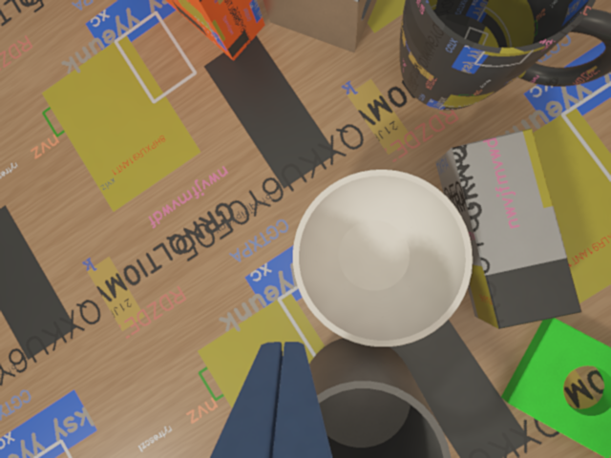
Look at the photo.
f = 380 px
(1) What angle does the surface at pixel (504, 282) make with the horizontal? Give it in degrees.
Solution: 0
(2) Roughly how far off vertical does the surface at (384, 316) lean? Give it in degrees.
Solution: 32
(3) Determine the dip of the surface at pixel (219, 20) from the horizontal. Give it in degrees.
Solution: 90
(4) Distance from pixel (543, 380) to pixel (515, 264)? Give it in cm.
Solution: 8
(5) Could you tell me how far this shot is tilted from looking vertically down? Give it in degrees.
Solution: 6
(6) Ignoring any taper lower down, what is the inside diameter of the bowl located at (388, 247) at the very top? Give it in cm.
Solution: 8
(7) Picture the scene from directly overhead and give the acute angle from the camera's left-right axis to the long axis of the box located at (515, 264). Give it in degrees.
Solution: 77
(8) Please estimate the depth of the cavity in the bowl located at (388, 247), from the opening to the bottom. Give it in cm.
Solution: 4
